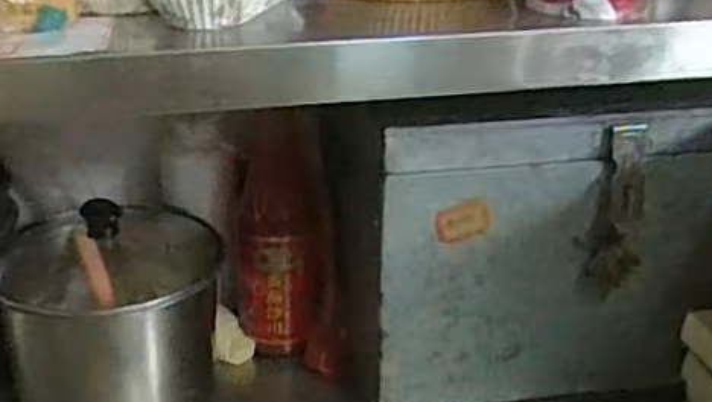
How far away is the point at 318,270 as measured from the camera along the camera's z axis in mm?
778

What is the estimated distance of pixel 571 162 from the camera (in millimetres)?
645

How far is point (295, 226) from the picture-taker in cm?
75.4

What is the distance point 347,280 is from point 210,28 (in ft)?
0.964

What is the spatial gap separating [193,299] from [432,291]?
192 millimetres

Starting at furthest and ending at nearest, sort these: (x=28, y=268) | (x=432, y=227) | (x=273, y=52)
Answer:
(x=28, y=268) > (x=432, y=227) > (x=273, y=52)

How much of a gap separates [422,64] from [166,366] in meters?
0.317

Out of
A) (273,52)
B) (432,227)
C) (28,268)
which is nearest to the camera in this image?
(273,52)

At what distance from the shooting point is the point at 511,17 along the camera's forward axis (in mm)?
673

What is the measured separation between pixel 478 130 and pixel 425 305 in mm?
139

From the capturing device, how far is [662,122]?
65.6 centimetres

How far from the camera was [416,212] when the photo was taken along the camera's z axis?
63.2 centimetres

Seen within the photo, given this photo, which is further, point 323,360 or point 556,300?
point 323,360

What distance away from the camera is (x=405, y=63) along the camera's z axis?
0.562 metres

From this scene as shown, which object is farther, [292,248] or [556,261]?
[292,248]

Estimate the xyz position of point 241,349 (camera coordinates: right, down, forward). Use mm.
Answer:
(-102, 132, 770)

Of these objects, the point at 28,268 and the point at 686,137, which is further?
the point at 28,268

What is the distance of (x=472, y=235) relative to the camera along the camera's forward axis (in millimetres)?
651

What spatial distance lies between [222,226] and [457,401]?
0.251 meters

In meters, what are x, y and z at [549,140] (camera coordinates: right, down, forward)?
(0.135, -0.042, 0.635)

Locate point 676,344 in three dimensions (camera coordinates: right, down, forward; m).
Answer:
(0.248, 0.113, 0.710)

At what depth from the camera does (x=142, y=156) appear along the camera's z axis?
82.3 centimetres

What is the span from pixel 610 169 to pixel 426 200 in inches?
5.30
